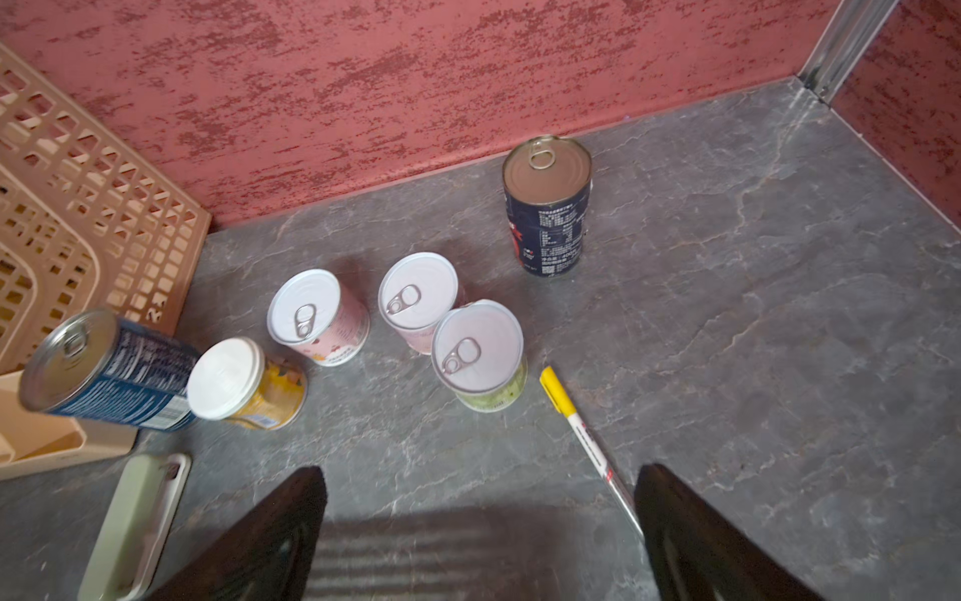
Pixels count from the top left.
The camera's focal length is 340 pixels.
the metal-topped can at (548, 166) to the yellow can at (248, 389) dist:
0.306 metres.
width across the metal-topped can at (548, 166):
0.067 metres.
